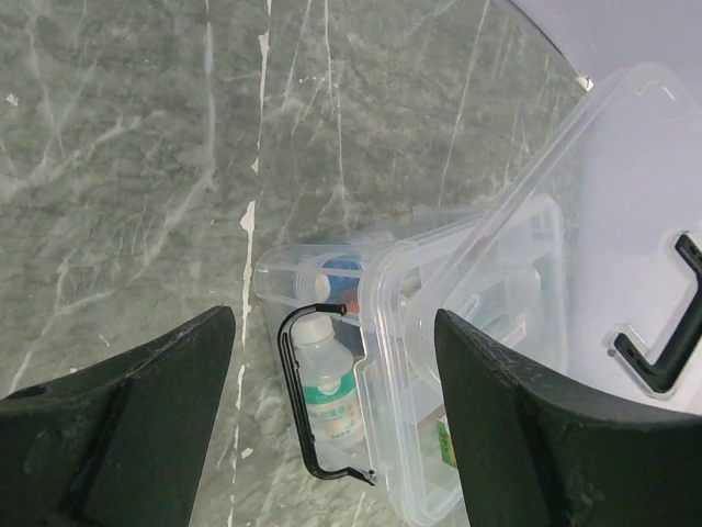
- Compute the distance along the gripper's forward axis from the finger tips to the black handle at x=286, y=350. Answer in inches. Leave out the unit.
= 1.4
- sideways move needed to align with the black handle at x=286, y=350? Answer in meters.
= 0.036 to the left
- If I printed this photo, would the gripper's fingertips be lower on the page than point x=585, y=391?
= No
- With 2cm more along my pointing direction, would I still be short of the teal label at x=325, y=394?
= Yes
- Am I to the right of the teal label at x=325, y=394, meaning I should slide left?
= Yes
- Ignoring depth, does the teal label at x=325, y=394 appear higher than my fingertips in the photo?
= No
